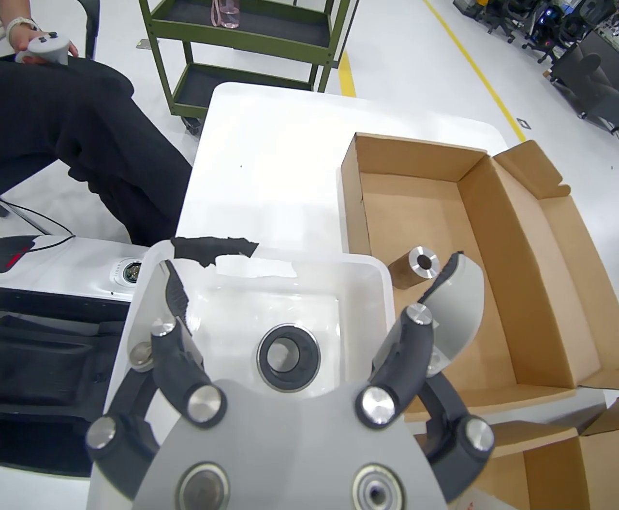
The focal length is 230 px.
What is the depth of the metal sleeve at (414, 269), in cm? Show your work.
True span ≈ 3.7 cm
Edges: (408, 252), (419, 283)
Span in the image = √((419 - 408)² + (283 - 252)²) = 33 px
Depth = focal length · true span / span in the image = 230 · 3.7 / 33 = 25.8 cm
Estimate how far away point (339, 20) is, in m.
0.717
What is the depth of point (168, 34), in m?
0.762
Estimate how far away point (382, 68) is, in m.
1.659
